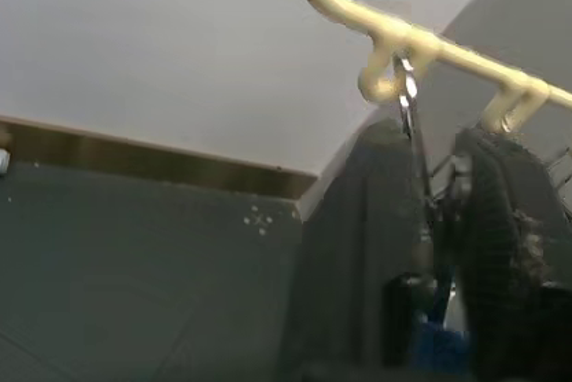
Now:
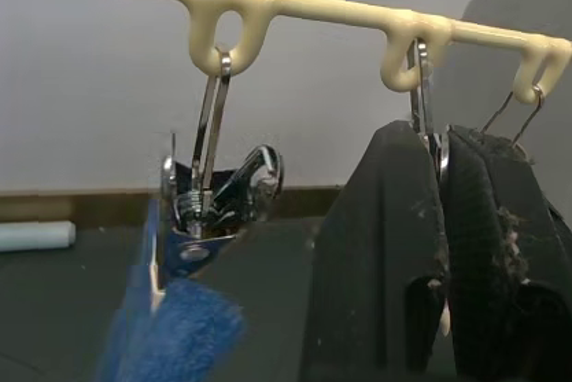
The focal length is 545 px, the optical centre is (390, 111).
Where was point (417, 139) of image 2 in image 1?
on the gripper
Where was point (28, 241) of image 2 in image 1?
out of view
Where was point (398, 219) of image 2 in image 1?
on the gripper
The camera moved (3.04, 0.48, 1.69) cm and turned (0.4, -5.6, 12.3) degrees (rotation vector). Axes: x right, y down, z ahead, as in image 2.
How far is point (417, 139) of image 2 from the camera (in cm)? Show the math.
Match in image 1: it moves with the camera, so can't triangulate
Estimated depth: about 8.6 cm
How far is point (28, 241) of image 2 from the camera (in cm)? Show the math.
Match in image 1: out of view, so can't triangulate
Estimated depth: about 88.2 cm
